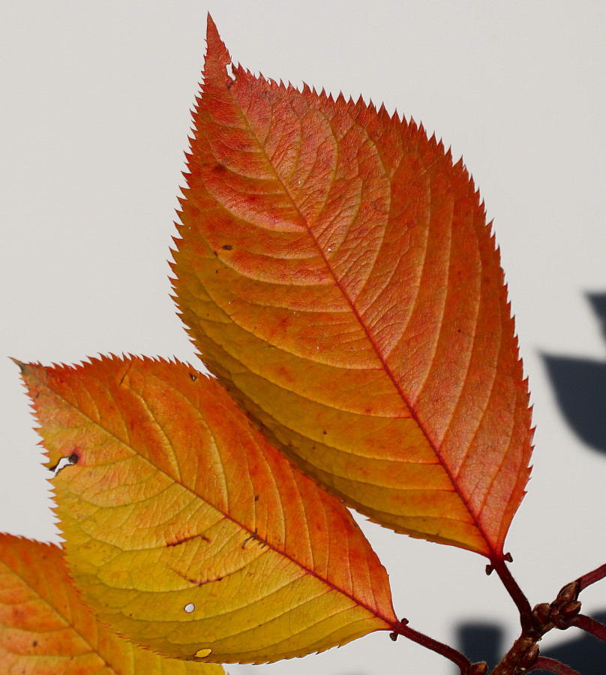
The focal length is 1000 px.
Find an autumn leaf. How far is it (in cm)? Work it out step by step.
Position in the image: (354, 303)
Endpoints: (208, 29), (500, 558)
Apparent span = √((500 - 208)² + (558 - 29)²) = 604 px
True span ≈ 10.0 cm
Depth = focal length · true span / apparent span = 1000 · 10.0 / 604 = 16.6 cm
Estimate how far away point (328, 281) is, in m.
0.164
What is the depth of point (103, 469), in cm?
16.3
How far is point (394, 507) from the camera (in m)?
0.172
